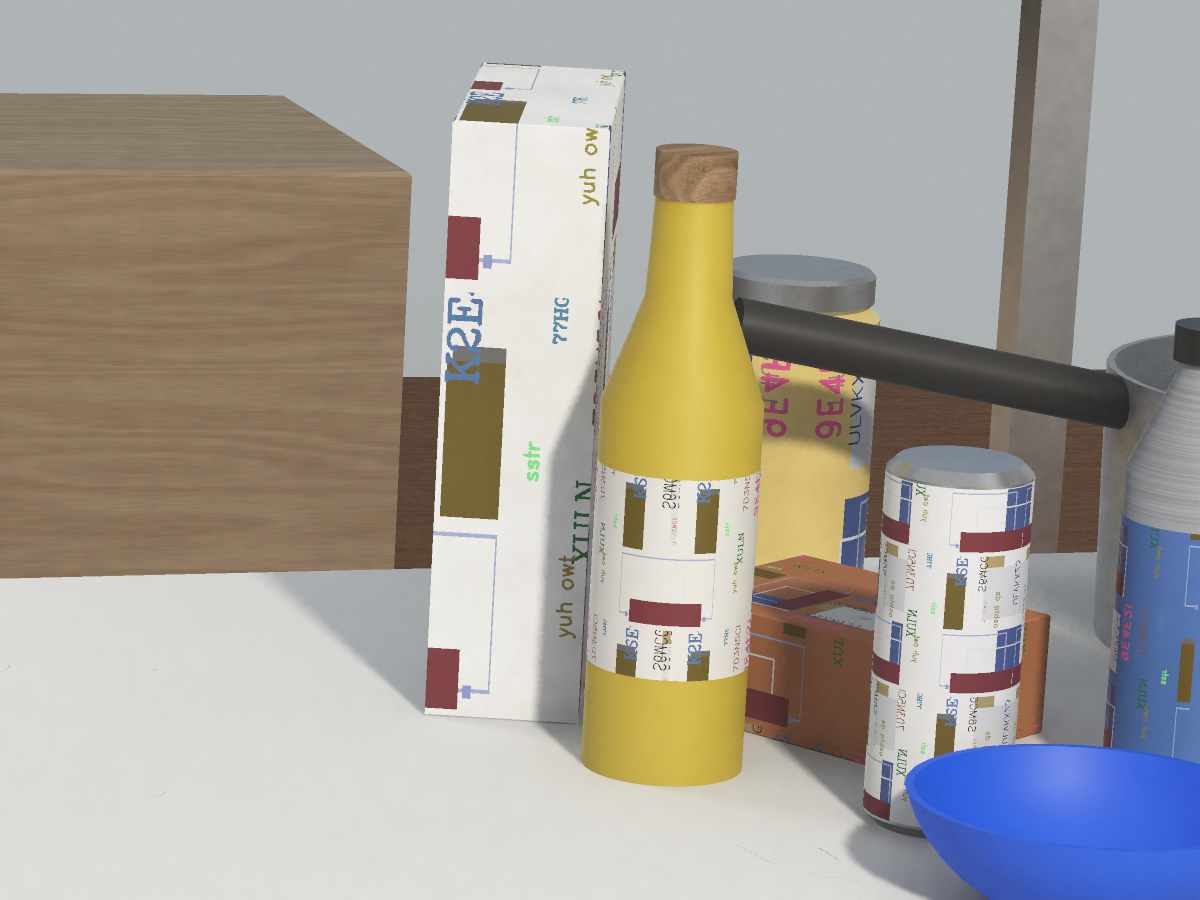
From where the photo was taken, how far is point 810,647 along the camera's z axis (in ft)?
5.863

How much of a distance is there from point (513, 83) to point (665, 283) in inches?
7.30

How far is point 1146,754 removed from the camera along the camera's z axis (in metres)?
1.672

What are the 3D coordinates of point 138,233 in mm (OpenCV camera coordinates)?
(-430, -202, 4417)

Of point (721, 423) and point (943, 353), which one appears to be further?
point (943, 353)

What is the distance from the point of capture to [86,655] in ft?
6.142

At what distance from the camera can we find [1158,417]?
1.726m

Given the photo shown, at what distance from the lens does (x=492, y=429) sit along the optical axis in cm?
178.8

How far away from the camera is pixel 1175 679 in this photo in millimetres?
1724

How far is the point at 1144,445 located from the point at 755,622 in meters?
0.172

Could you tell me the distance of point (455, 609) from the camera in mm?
1803

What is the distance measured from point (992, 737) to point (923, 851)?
0.157ft

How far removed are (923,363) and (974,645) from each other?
267 mm

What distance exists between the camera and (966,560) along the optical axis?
5.457 ft

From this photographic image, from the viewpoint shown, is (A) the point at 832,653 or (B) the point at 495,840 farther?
(A) the point at 832,653

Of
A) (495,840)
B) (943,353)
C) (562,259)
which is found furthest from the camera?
(943,353)

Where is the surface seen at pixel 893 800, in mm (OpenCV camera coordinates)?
(105, 125, 1688)
